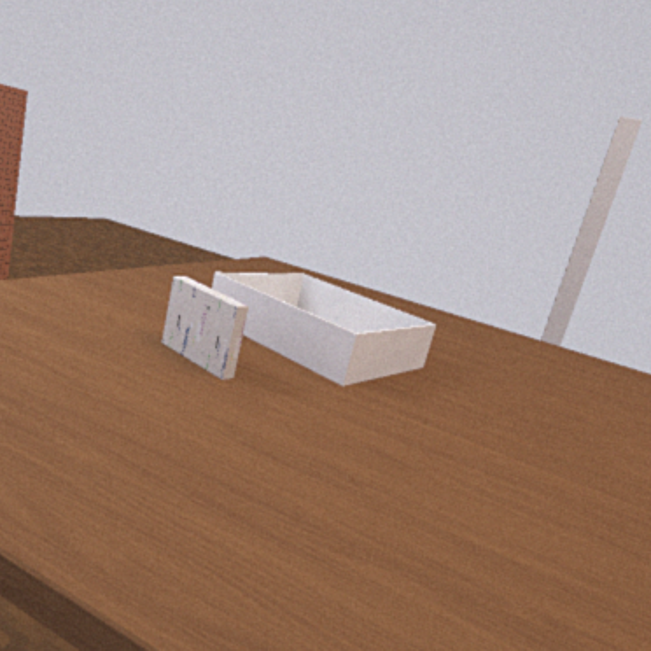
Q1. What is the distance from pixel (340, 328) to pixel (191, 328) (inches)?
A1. 7.1

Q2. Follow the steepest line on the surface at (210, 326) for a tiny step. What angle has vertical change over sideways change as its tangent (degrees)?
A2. 90

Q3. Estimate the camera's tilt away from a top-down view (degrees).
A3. 76

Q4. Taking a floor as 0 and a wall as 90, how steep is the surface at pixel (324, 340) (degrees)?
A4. 90

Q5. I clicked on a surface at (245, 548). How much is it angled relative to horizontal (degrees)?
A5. 0

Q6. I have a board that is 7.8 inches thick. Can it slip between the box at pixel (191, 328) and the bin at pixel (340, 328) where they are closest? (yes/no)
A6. No.

